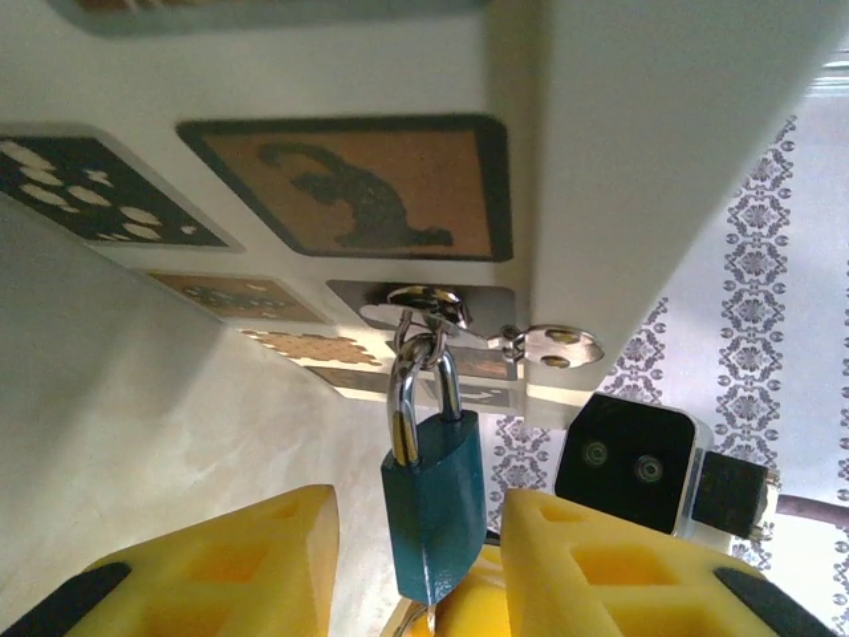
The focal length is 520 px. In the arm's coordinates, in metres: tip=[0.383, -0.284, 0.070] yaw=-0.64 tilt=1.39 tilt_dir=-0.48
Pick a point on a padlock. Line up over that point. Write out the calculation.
Padlock: pixel (431, 470)
Spot straight below the gripper: (420, 513)
Gap right in the image ≈ -0.004 m
Gap up in the image ≈ 0.012 m
Image right, in the arm's axes = (cos(yaw), sin(yaw)) = (cos(-0.64), sin(-0.64)) = (0.802, -0.597)
Image up, in the arm's axes = (-sin(yaw), cos(yaw)) = (0.597, 0.802)
Move = gap right * image right + gap up * image up = -0.004 * (0.802, -0.597) + 0.012 * (0.597, 0.802) = (0.004, 0.012) m
Goal = tip + move = (0.383, -0.284) + (0.004, 0.012) = (0.387, -0.272) m
Distance to move = sqrt(0.004^2 + 0.012^2) = 0.013 m
Lined up before the move (within 0.02 m)? 0.013 < 0.02, so yes
